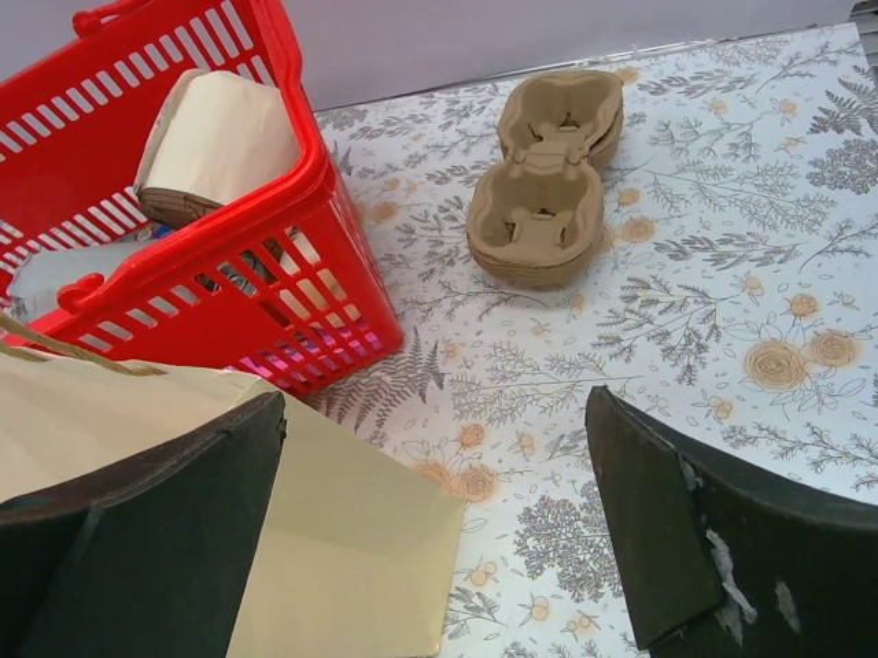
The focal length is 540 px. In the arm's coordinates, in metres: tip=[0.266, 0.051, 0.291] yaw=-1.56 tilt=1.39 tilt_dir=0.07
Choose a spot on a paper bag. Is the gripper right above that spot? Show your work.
Paper bag: pixel (351, 569)
Spot straight below the gripper: (555, 544)
Error right in the picture ≈ -0.098 m
Error up in the picture ≈ -0.025 m
Picture right, in the arm's axes = (cos(yaw), sin(yaw)) = (cos(-1.56), sin(-1.56)) = (0.011, -1.000)
Picture up, in the arm's axes = (-sin(yaw), cos(yaw)) = (1.000, 0.011)
Move = error right × picture right + error up × picture up = -0.098 × (0.011, -1.000) + (-0.025) × (1.000, 0.011) = (-0.026, 0.098) m
Target = tip + move = (0.266, 0.051) + (-0.026, 0.098) = (0.240, 0.149) m
Length of the move = √((-0.026)² + 0.098²) = 0.101 m
Lined up (within 0.02 m)? 0.101 ≥ 0.02, so no
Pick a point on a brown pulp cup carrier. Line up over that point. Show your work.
Brown pulp cup carrier: pixel (535, 220)
Spot straight below the gripper: (555, 544)
Error right in the picture ≈ 0.014 m (as if seen from straight overhead; perspective puts the point's pixel left of the landing spot)
Error up in the picture ≈ 0.266 m
Picture right, in the arm's axes = (cos(yaw), sin(yaw)) = (cos(-1.56), sin(-1.56)) = (0.011, -1.000)
Picture up, in the arm's axes = (-sin(yaw), cos(yaw)) = (1.000, 0.011)
Move = error right × picture right + error up × picture up = 0.014 × (0.011, -1.000) + 0.266 × (1.000, 0.011) = (0.266, -0.011) m
Target = tip + move = (0.266, 0.051) + (0.266, -0.011) = (0.532, 0.040) m
Length of the move = √(0.266² + (-0.011)²) = 0.266 m
Already lined up (within 0.02 m)? 0.266 ≥ 0.02, so no
